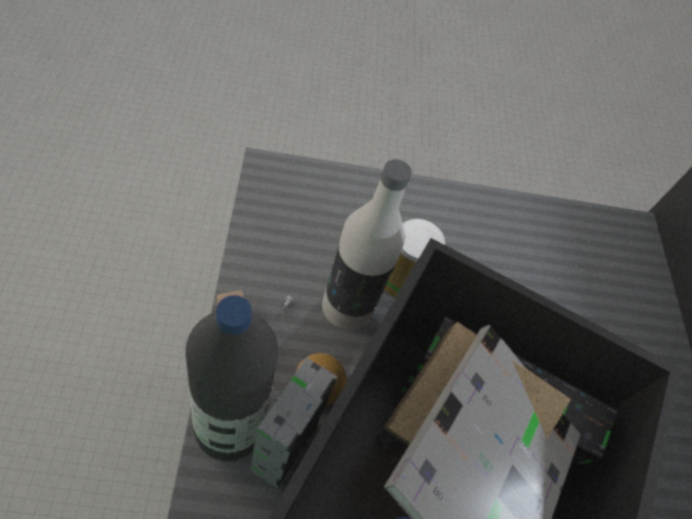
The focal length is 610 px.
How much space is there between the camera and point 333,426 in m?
0.56

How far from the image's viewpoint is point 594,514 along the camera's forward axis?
2.144 ft

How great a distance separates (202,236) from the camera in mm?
1878

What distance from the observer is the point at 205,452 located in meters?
0.74

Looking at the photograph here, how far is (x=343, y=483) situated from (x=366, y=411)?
0.322 ft

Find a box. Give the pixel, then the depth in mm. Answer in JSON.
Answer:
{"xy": [290, 421], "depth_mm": 613}

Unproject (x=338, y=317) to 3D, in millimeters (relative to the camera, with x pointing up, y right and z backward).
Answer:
(-81, -11, -851)

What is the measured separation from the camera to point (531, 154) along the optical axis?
7.639 ft

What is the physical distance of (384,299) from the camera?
0.91 meters

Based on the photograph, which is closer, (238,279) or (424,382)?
(424,382)

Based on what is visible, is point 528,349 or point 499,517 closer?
point 499,517

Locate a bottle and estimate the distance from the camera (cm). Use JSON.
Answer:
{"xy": [368, 252], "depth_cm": 71.4}

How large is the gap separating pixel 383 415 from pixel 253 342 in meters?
0.33

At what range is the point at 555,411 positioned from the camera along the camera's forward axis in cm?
64.0

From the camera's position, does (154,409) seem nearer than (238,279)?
No

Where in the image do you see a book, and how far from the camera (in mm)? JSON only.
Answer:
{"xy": [484, 446], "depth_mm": 575}

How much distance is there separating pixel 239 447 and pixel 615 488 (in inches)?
15.94

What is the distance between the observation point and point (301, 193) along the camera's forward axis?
99.3 cm

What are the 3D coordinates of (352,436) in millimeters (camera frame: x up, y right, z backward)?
(-227, 8, -786)

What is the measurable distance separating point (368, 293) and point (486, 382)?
221 mm
